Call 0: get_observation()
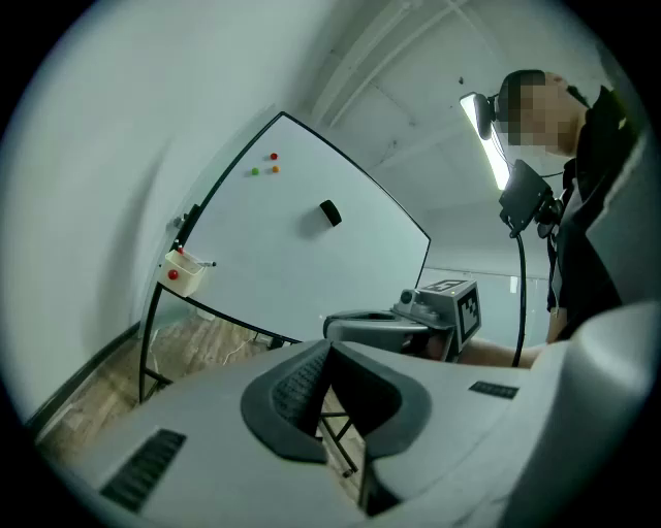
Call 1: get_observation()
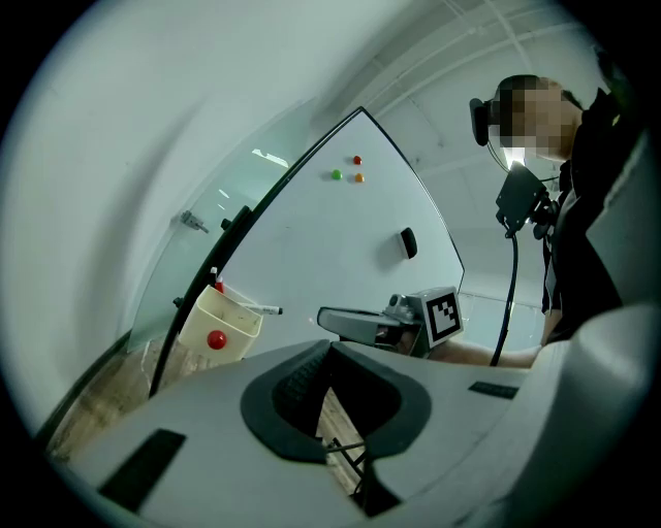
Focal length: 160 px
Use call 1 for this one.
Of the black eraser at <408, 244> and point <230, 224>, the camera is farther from the black eraser at <408, 244>.
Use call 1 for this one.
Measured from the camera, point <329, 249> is 0.405 m away.
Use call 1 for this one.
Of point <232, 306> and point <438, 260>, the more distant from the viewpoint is point <438, 260>.
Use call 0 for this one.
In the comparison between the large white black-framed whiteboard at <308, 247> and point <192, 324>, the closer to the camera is the large white black-framed whiteboard at <308, 247>.
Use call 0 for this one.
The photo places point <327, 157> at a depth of 0.633 m.
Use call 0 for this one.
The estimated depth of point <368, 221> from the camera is 0.737 m.
